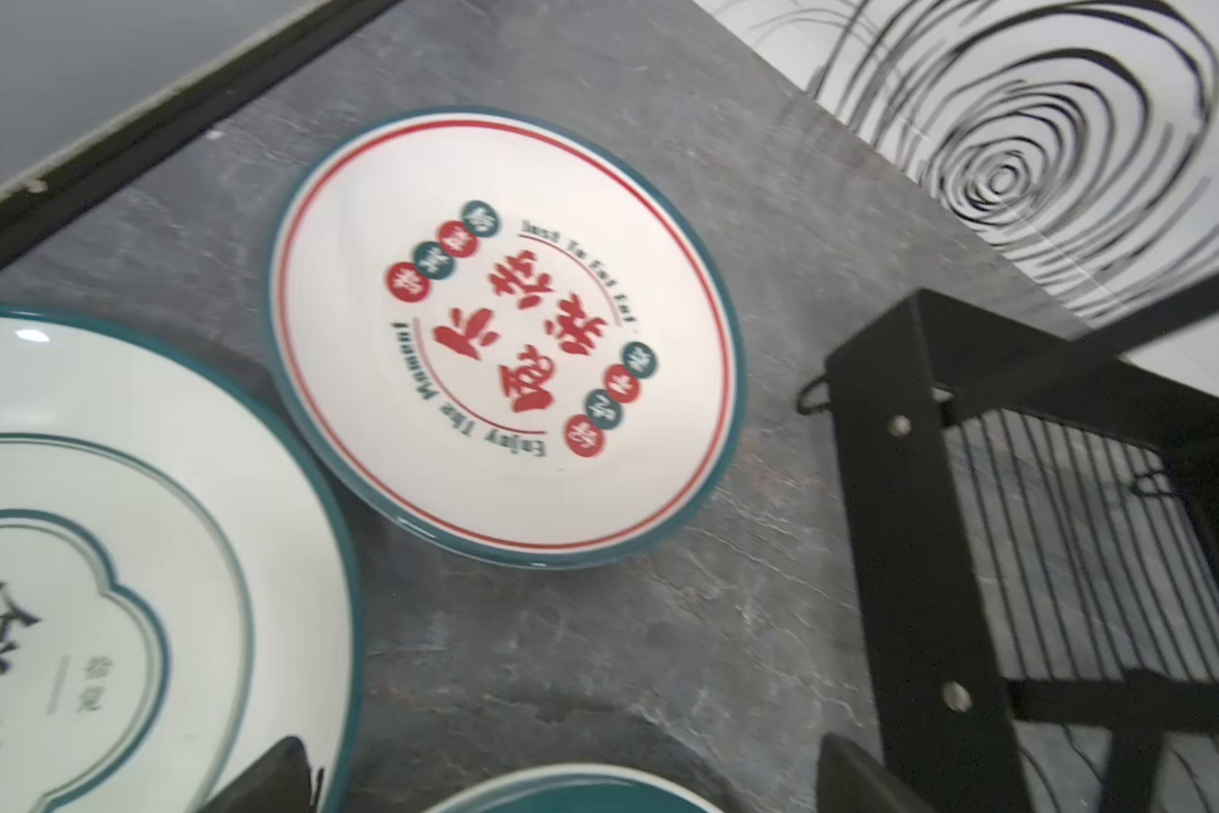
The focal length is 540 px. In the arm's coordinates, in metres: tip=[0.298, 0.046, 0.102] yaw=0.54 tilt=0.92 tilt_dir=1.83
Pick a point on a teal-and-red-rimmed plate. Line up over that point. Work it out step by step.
Teal-and-red-rimmed plate: at (503, 328)
Where the gripper would land: (465, 723)
Gap right in the picture ≈ 0.005 m
Gap up in the picture ≈ 0.147 m
Picture right, in the arm's axes = (cos(yaw), sin(yaw)) = (cos(0.54), sin(0.54)) = (0.858, 0.514)
Picture up, in the arm's axes = (-sin(yaw), cos(yaw)) = (-0.514, 0.858)
Move = gap right × picture right + gap up × picture up = 0.005 × (0.858, 0.514) + 0.147 × (-0.514, 0.858) = (-0.071, 0.129) m
Goal = tip + move = (0.298, 0.046) + (-0.071, 0.129) = (0.227, 0.175) m
Length of the move = √((-0.071)² + 0.129²) = 0.147 m
Lined up before the move (within 0.02 m)? 0.147 ≥ 0.02, so no
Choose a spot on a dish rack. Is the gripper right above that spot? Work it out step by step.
Dish rack: at (1100, 570)
Where the gripper would land: (465, 723)
Gap right in the picture ≈ 0.370 m
Gap up in the picture ≈ 0.070 m
Picture right, in the arm's axes = (cos(yaw), sin(yaw)) = (cos(0.54), sin(0.54)) = (0.858, 0.514)
Picture up, in the arm's axes = (-sin(yaw), cos(yaw)) = (-0.514, 0.858)
Move = gap right × picture right + gap up × picture up = 0.370 × (0.858, 0.514) + 0.070 × (-0.514, 0.858) = (0.281, 0.250) m
Goal = tip + move = (0.298, 0.046) + (0.281, 0.250) = (0.579, 0.296) m
Length of the move = √(0.281² + 0.250²) = 0.376 m
Lined up (within 0.02 m)? 0.376 ≥ 0.02, so no
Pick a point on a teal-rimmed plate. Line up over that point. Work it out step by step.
Teal-rimmed plate: at (80, 616)
Where the gripper would land: (465, 723)
Gap right in the picture ≈ -0.114 m
Gap up in the picture ≈ 0.028 m
Picture right, in the arm's axes = (cos(yaw), sin(yaw)) = (cos(0.54), sin(0.54)) = (0.858, 0.514)
Picture up, in the arm's axes = (-sin(yaw), cos(yaw)) = (-0.514, 0.858)
Move = gap right × picture right + gap up × picture up = -0.114 × (0.858, 0.514) + 0.028 × (-0.514, 0.858) = (-0.112, -0.035) m
Goal = tip + move = (0.298, 0.046) + (-0.112, -0.035) = (0.186, 0.011) m
Length of the move = √((-0.112)² + (-0.035)²) = 0.117 m
Lined up before the move (within 0.02 m)? 0.117 ≥ 0.02, so no
